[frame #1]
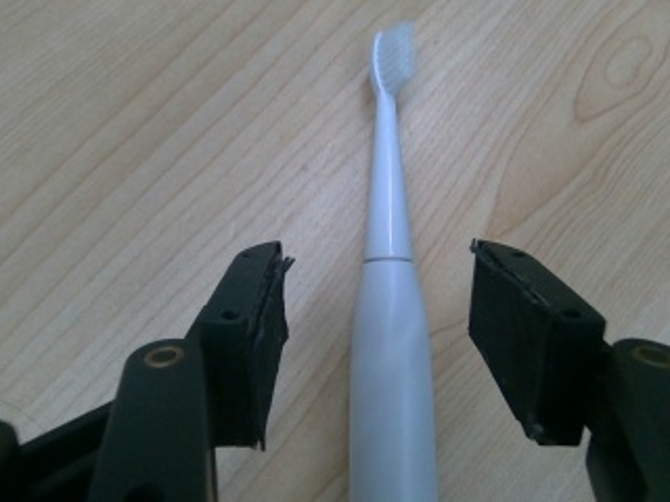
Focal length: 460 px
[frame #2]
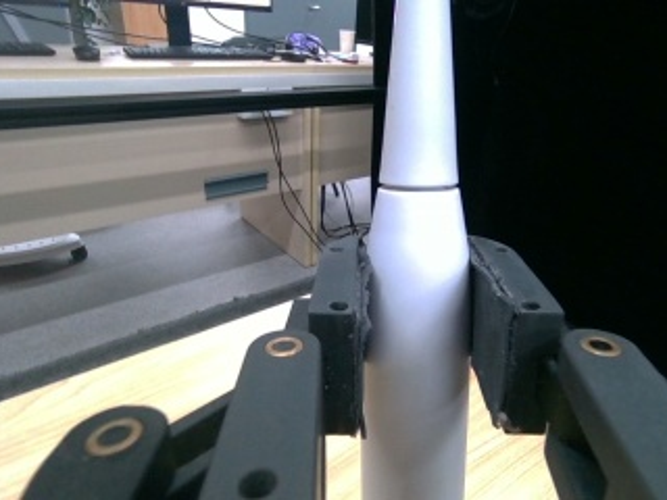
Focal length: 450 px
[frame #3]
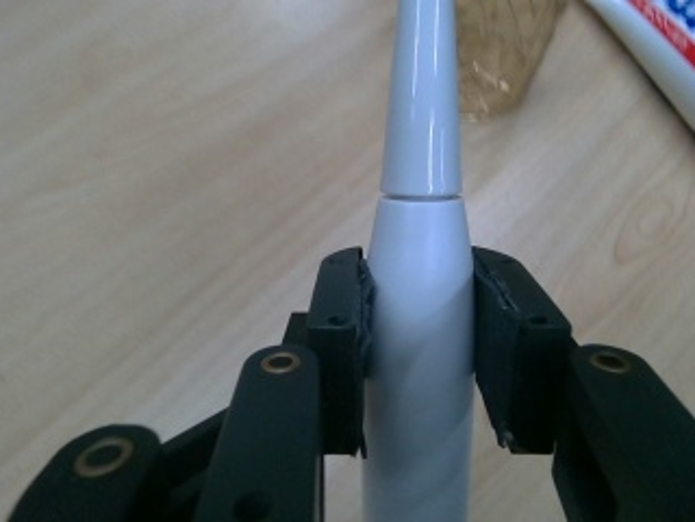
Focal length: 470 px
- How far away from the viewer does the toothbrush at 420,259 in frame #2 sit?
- 8.9 centimetres.
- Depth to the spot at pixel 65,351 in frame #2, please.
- 128.3 centimetres.
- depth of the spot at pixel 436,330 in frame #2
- 9.2 centimetres.
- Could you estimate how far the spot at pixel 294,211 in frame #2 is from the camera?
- 165.3 centimetres.
